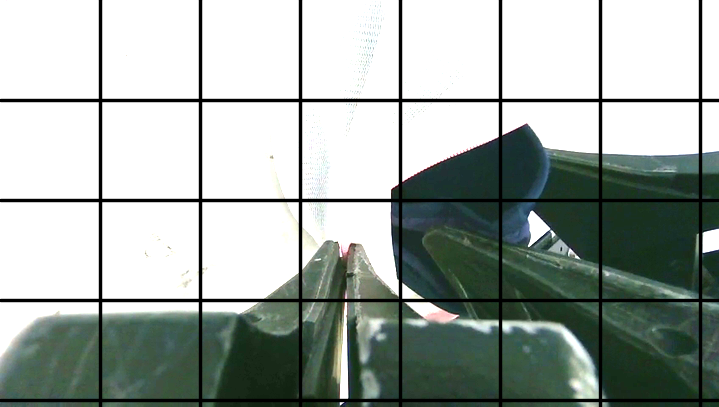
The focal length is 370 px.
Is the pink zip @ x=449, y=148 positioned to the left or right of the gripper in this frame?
right
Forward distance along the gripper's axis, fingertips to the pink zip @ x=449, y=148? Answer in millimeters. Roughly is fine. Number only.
13
